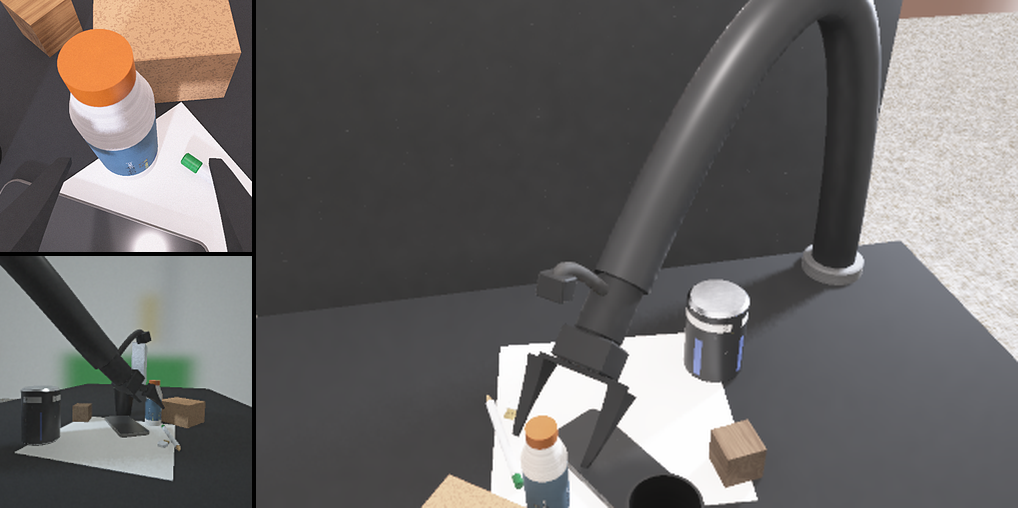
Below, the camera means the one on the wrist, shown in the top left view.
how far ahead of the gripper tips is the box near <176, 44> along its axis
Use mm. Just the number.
60
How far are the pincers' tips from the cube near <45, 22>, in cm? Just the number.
15.4
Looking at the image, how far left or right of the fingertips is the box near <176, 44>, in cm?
right: 2.2
